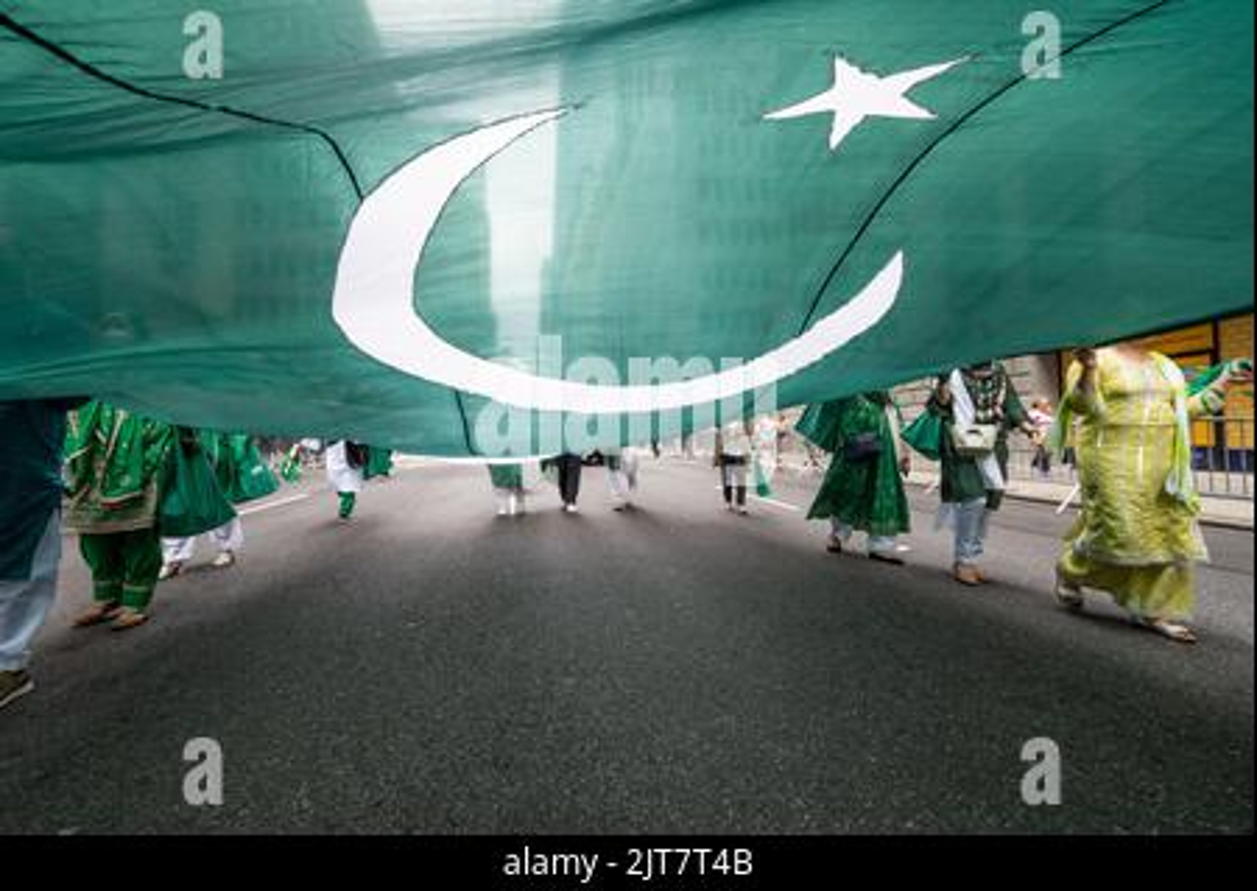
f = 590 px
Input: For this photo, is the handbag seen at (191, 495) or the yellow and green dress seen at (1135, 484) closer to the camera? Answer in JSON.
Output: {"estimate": "yellow and green dress"}
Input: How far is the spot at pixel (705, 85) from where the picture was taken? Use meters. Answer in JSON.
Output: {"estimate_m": 1.78}
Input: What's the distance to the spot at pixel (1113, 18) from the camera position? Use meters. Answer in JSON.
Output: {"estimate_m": 1.68}
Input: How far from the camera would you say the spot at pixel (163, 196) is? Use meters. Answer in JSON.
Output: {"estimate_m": 1.76}
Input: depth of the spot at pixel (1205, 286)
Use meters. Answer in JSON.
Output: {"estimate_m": 1.75}
